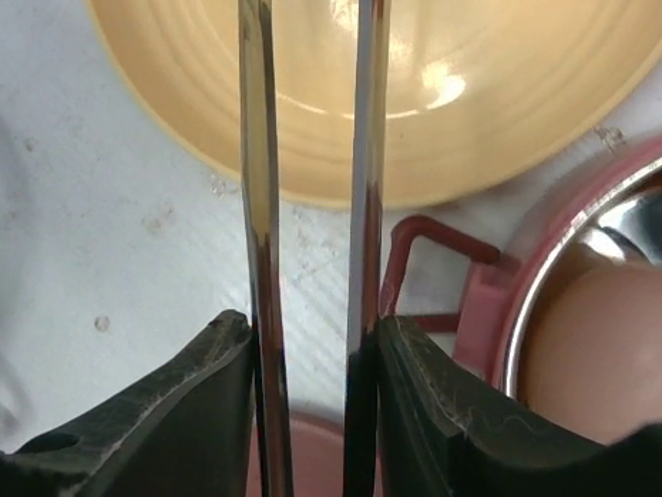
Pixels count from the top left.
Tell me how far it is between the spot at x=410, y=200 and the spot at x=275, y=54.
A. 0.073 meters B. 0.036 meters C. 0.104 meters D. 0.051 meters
A
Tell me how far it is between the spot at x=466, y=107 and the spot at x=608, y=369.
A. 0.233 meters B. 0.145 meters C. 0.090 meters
C
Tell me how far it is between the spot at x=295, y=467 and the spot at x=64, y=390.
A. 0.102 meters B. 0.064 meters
A
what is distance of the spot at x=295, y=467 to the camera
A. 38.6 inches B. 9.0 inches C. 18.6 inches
B
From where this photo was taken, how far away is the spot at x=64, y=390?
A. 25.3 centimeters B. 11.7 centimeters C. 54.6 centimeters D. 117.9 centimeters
A
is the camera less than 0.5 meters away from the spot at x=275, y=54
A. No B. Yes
B
